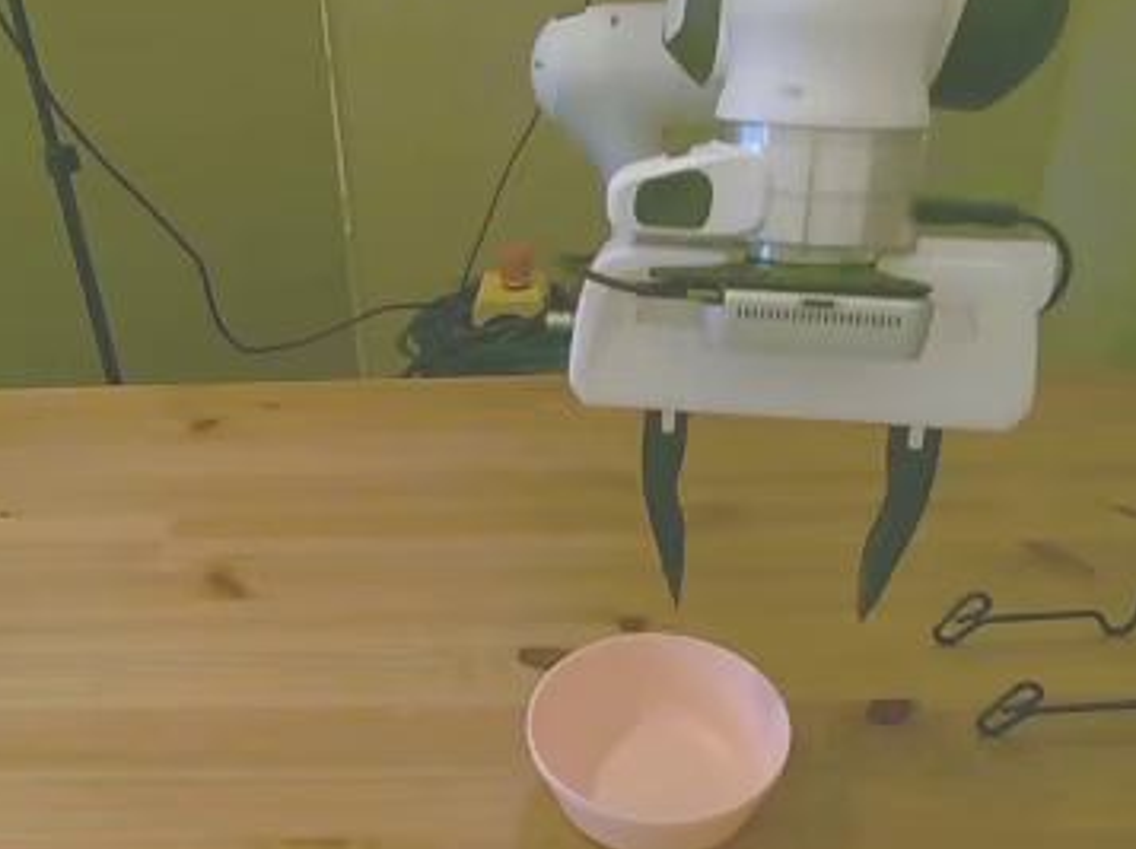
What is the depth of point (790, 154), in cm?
49.1
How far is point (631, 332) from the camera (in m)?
0.55
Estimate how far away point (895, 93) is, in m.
0.49
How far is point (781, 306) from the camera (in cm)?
53.7
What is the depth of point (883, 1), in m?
0.47
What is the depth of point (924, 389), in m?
0.54
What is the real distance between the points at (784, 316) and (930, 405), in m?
0.07
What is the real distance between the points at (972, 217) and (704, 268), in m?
0.11
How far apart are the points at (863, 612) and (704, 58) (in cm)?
25.8
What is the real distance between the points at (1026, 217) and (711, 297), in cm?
13.1
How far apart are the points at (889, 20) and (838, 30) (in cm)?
1.9
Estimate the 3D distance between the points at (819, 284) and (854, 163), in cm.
5.2
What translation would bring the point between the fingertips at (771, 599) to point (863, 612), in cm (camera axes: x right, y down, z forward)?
3.9, 0.4, -1.7
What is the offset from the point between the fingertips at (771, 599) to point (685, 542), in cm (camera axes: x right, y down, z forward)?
-4.3, -2.8, -1.4
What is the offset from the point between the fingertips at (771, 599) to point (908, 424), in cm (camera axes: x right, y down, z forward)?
5.0, -8.1, -4.5
